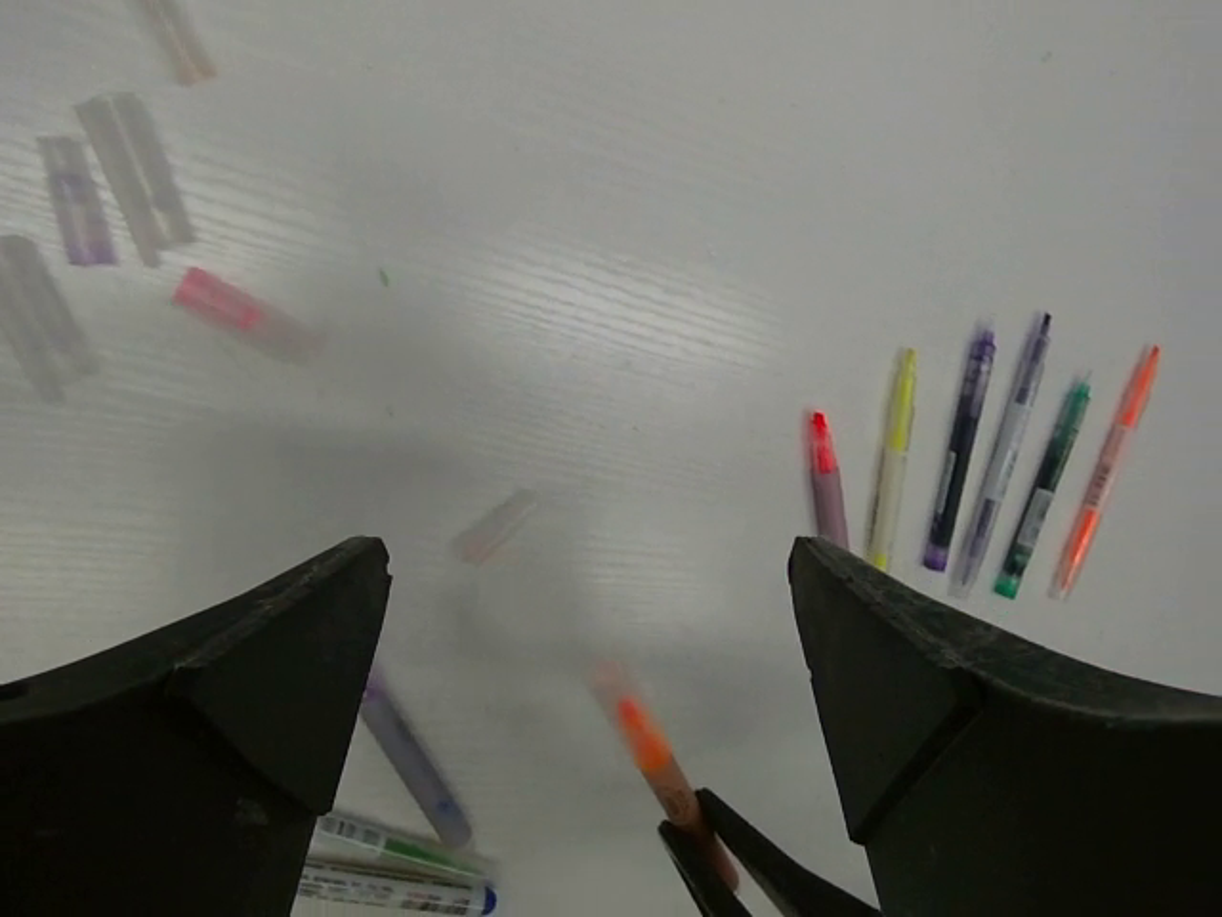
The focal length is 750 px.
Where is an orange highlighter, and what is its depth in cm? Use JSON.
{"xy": [617, 696], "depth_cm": 30.6}
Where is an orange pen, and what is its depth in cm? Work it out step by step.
Location: (1135, 400)
Edge pixels: (1057, 596), (1155, 345)
Size in pixels = √((1155 − 1057)² + (596 − 345)²) = 269 px
Real size ≈ 14.3 cm
Depth = focal length × real size / size in pixels = 750 × 14.3 / 269 = 39.9 cm
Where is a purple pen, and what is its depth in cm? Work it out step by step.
Location: (978, 371)
Edge pixels: (932, 567), (988, 327)
Size in pixels = √((988 − 932)² + (567 − 327)²) = 246 px
Real size ≈ 11.5 cm
Depth = focal length × real size / size in pixels = 750 × 11.5 / 246 = 35.1 cm
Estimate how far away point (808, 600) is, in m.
0.14
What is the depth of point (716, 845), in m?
0.24
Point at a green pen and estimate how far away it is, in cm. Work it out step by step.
Location: (1075, 402)
Edge pixels: (1003, 595), (1085, 377)
Size in pixels = √((1085 − 1003)² + (595 − 377)²) = 233 px
Real size ≈ 11.9 cm
Depth = focal length × real size / size in pixels = 750 × 11.9 / 233 = 38.3 cm
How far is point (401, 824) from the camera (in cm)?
27.9
